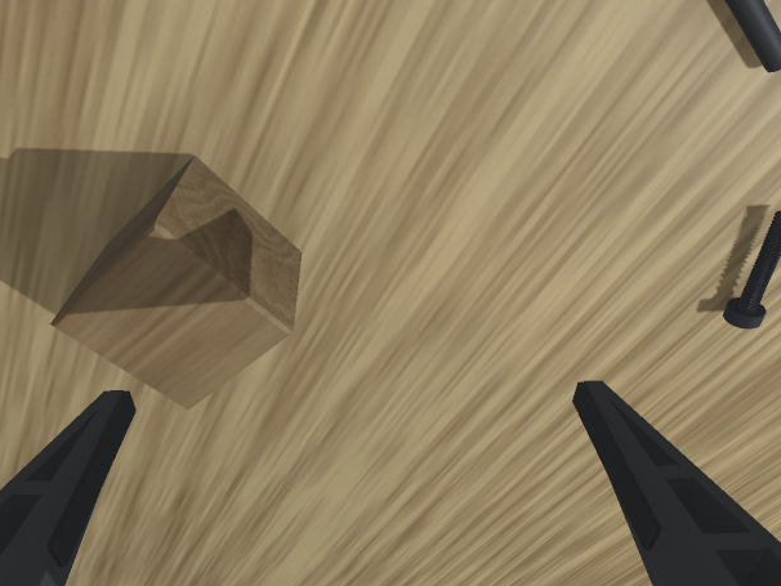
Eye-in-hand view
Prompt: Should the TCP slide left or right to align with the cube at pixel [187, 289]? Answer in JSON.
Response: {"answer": "left"}

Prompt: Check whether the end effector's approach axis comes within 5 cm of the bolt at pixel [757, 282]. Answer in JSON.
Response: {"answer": false}

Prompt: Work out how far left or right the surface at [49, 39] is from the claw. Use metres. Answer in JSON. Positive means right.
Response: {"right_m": -0.073}

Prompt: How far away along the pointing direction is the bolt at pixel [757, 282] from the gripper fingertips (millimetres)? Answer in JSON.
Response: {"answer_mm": 73}

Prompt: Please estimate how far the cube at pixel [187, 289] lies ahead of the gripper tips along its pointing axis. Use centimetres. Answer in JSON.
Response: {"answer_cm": 3.5}

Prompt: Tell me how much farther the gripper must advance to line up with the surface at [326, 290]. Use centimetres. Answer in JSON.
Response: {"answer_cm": 7.8}

